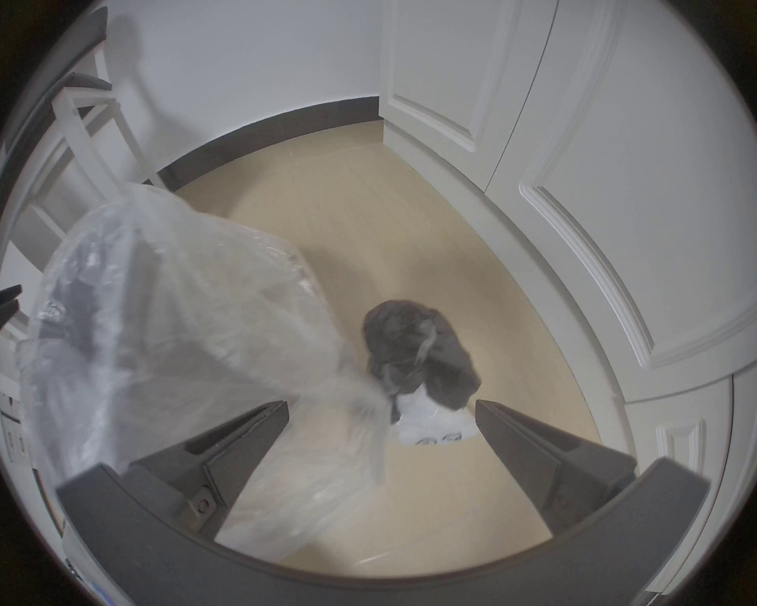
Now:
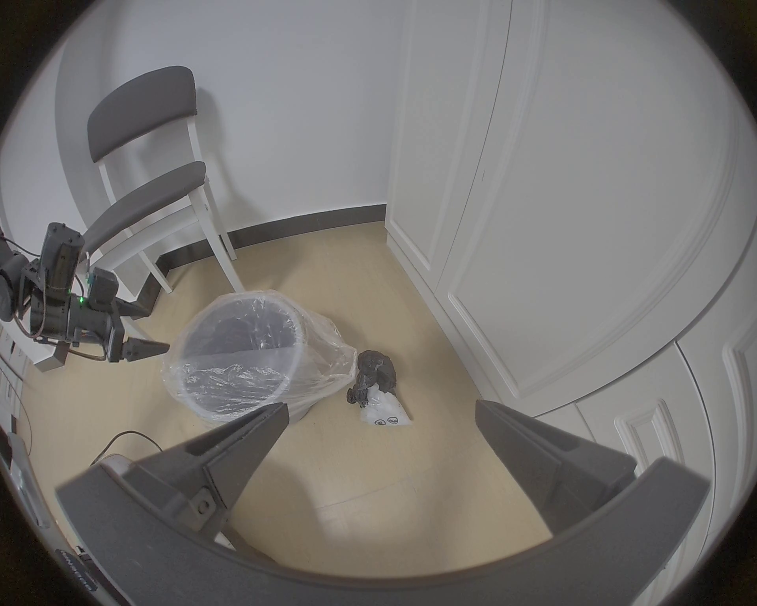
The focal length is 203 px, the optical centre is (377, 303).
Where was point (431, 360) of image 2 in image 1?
[490, 305]
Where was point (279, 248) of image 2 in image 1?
[229, 173]
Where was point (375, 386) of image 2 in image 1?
[420, 391]
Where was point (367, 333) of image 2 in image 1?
[374, 269]
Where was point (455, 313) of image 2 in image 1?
[537, 218]
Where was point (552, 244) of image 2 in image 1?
out of view
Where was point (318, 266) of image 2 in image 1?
[283, 181]
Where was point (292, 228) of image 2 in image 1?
[245, 144]
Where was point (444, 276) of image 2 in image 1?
[509, 153]
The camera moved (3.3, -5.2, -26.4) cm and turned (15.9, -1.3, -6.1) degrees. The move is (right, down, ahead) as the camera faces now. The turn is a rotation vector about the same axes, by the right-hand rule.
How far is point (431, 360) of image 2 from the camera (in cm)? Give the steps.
Same point in image 1: (490, 305)
Lens distortion: too large to triangulate
Estimated depth ≈ 55.1 cm
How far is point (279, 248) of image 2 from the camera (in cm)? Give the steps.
Same point in image 1: (229, 173)
Lens distortion: too large to triangulate
Estimated depth ≈ 83.2 cm
